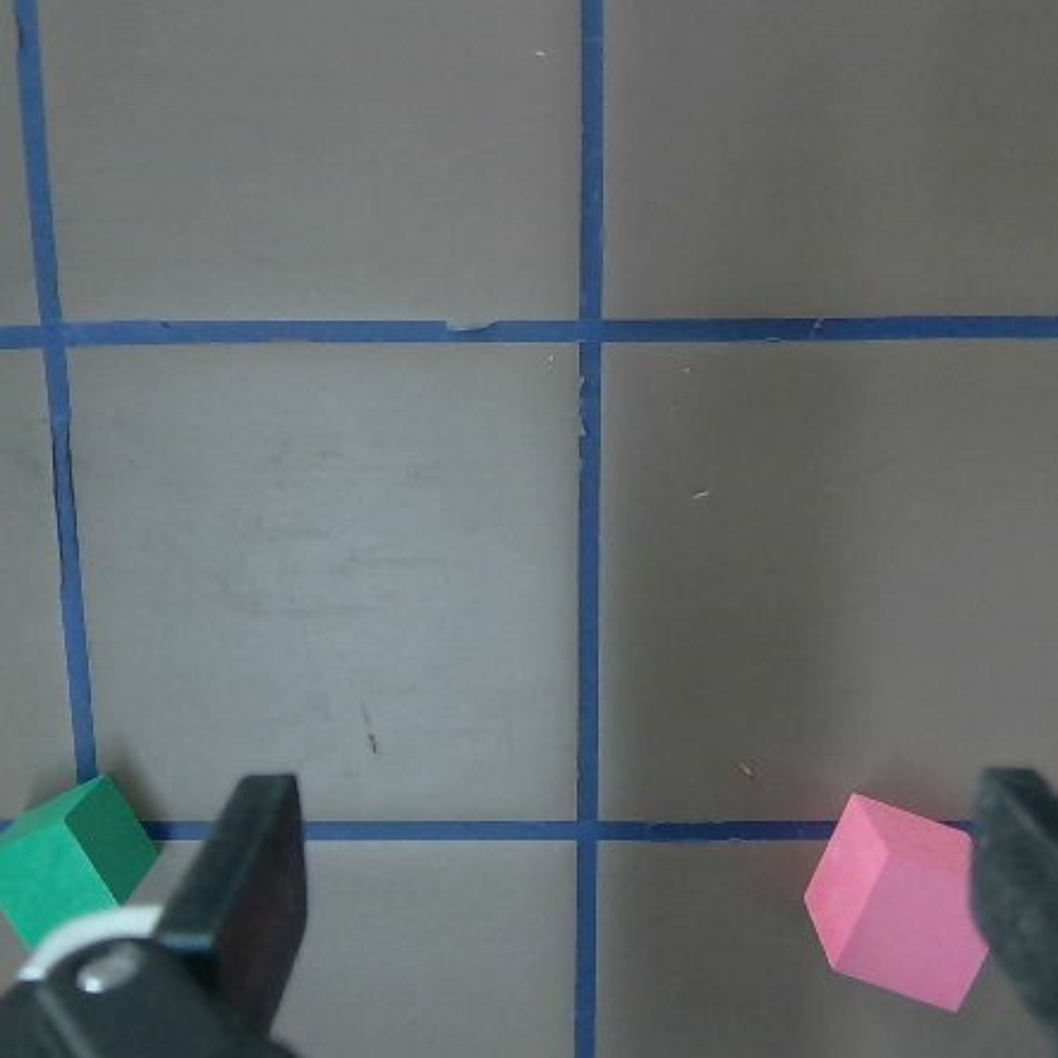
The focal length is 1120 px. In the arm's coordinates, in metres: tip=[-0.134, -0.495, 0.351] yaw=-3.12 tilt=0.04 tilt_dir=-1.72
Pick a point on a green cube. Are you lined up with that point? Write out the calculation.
Green cube: at (75, 855)
Where the gripper would land: (593, 481)
Error right in the picture: about -0.224 m
Error up in the picture: about -0.152 m
Picture right, in the arm's axes = (cos(yaw), sin(yaw)) = (cos(-3.12), sin(-3.12)) = (-1.000, -0.022)
Picture up, in the arm's axes = (-sin(yaw), cos(yaw)) = (0.022, -1.000)
Move = error right * picture right + error up * picture up = -0.224 * (-1.000, -0.022) + (-0.152) * (0.022, -1.000) = (0.221, 0.157) m
Goal = tip + move = (-0.134, -0.495) + (0.221, 0.157) = (0.087, -0.338) m
Length of the move = sqrt(0.221^2 + 0.157^2) = 0.271 m
Lined up (within 0.02 m)? 0.271 >= 0.02, so no
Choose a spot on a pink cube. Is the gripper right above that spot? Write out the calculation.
Pink cube: at (884, 898)
Where the gripper would land: (593, 481)
Error right in the picture: about 0.119 m
Error up in the picture: about -0.170 m
Picture right, in the arm's axes = (cos(yaw), sin(yaw)) = (cos(-3.12), sin(-3.12)) = (-1.000, -0.022)
Picture up, in the arm's axes = (-sin(yaw), cos(yaw)) = (0.022, -1.000)
Move = error right * picture right + error up * picture up = 0.119 * (-1.000, -0.022) + (-0.170) * (0.022, -1.000) = (-0.123, 0.167) m
Goal = tip + move = (-0.134, -0.495) + (-0.123, 0.167) = (-0.257, -0.328) m
Length of the move = sqrt((-0.123)^2 + 0.167^2) = 0.207 m
Lined up (within 0.02 m)? 0.207 >= 0.02, so no
